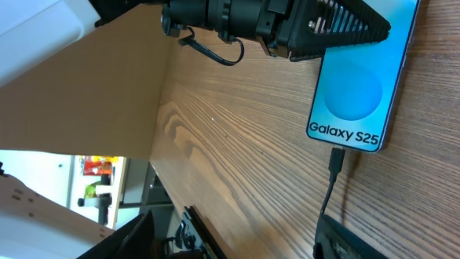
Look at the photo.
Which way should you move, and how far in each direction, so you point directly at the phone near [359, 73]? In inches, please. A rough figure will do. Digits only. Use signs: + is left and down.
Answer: [-4, -1]
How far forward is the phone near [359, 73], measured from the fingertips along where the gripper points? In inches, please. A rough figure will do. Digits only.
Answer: 6
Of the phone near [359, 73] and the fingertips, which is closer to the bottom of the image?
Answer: the fingertips
